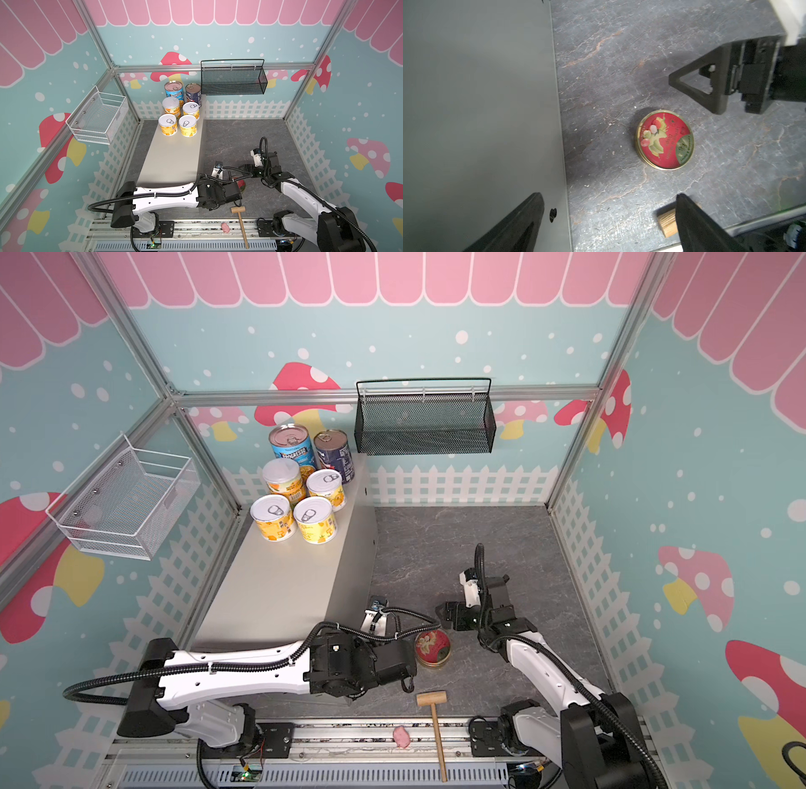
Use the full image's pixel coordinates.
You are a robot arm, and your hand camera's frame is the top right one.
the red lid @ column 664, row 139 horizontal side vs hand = right
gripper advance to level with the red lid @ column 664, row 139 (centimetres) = 14.2
